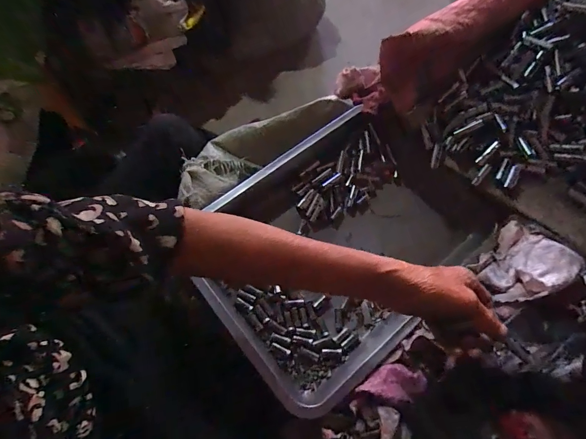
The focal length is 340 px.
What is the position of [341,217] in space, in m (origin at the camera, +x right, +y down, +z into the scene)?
(0.072, -0.002, 0.507)

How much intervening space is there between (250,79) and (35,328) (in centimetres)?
115.6

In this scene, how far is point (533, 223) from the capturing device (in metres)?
0.44

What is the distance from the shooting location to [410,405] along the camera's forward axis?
14.89 inches

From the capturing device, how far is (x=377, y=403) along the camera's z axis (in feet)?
1.21

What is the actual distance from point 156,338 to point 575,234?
53.9cm

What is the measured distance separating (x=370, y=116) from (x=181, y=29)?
69.2 centimetres

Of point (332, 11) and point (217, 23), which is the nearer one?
point (217, 23)

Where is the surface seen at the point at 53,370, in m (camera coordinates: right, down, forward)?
(-0.267, 0.169, 0.385)

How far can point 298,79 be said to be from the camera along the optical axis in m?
1.21

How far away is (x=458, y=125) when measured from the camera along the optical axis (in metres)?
0.47

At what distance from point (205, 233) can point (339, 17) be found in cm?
163.9

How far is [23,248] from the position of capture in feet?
0.73

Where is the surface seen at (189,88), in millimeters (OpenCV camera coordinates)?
(-396, -503, 1321)

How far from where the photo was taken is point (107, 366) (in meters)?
0.41

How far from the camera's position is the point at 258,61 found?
1285mm

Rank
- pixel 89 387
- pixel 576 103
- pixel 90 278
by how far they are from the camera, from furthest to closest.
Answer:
pixel 576 103, pixel 89 387, pixel 90 278

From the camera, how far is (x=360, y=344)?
0.43 metres

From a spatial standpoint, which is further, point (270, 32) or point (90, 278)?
point (270, 32)

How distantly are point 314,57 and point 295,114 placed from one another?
83.9 centimetres

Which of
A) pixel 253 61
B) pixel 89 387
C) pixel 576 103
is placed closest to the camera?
pixel 89 387

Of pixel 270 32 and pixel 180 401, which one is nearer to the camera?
pixel 180 401

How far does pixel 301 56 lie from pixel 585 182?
104.7cm
